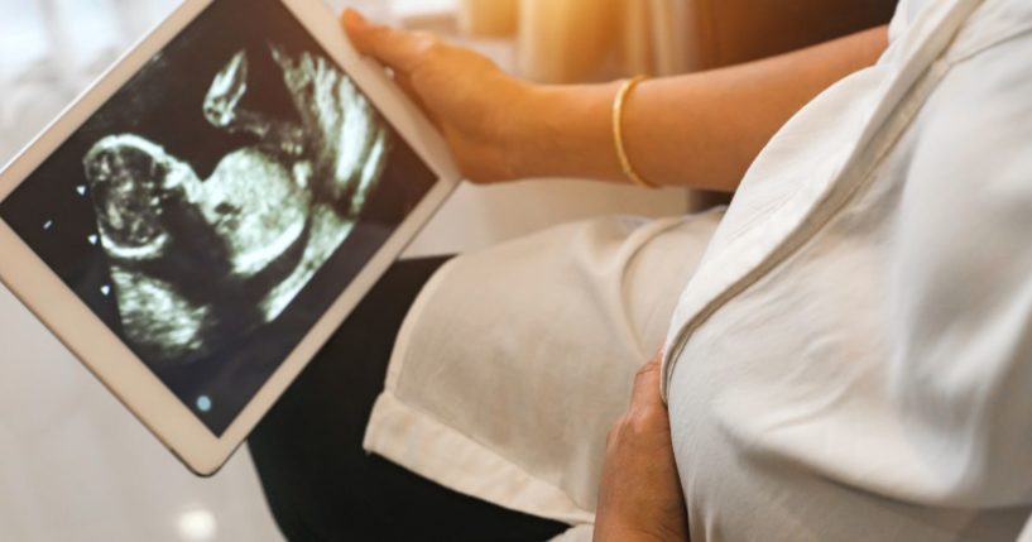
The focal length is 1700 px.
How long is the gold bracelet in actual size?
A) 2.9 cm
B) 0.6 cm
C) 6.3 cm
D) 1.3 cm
C
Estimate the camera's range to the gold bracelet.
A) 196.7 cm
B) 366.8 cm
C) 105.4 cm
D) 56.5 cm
C
